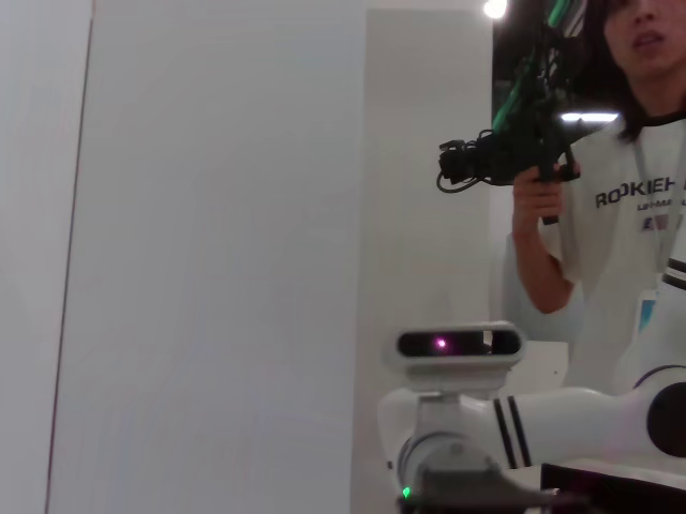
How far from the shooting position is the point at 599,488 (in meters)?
1.00

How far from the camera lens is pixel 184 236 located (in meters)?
0.90

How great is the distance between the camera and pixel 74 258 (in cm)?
88.0

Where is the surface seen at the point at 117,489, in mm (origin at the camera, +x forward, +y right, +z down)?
(810, -268, 283)

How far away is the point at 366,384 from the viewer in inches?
69.10

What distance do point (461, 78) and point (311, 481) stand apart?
1362 millimetres

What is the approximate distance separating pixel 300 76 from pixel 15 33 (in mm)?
373

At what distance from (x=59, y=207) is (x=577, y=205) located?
82.4cm

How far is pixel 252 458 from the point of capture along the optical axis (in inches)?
33.12

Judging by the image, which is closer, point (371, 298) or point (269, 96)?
point (269, 96)

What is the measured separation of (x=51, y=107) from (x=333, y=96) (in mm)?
377

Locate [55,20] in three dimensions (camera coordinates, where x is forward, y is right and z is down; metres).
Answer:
(0.836, -0.355, -0.304)

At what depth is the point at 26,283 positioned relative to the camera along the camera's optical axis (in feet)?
2.55

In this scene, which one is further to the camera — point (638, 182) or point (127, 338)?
point (638, 182)

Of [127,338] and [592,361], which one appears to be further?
[592,361]

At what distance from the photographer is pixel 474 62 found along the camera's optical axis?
6.171 feet

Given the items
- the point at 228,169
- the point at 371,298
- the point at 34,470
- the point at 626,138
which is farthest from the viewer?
the point at 371,298

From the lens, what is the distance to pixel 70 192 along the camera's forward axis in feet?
2.90

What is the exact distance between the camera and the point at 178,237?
2.945ft

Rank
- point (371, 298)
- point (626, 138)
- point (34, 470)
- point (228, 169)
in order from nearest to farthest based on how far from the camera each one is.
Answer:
1. point (34, 470)
2. point (228, 169)
3. point (626, 138)
4. point (371, 298)

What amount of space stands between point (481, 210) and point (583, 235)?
2.323ft

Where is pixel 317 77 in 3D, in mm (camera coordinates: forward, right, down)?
(953, -26, -266)

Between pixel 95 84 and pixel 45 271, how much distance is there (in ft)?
0.93
